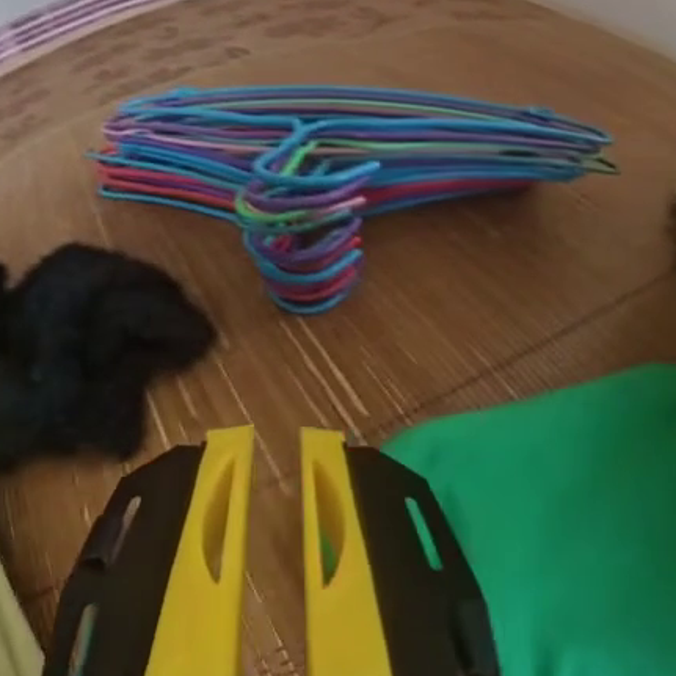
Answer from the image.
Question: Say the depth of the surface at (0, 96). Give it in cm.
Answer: 95 cm

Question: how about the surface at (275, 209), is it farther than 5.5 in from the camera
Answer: yes

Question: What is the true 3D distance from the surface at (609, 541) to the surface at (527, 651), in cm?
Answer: 8 cm

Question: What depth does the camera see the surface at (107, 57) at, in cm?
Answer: 96 cm

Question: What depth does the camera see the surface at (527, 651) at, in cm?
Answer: 17 cm

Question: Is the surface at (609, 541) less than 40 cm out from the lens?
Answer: yes

